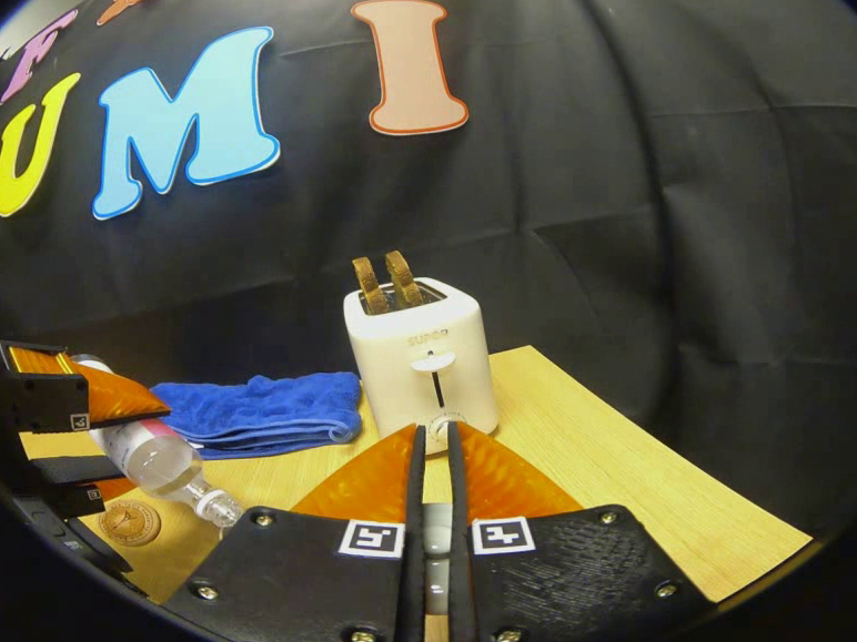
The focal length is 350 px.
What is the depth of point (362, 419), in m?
0.412
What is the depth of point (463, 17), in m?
0.489
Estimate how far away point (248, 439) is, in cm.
33.5
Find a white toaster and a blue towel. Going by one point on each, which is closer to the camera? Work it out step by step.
White toaster: pixel (417, 344), depth ≈ 28.9 cm
Blue towel: pixel (260, 418), depth ≈ 37.1 cm
Compare the depths: 28.9 < 37.1
Answer: white toaster
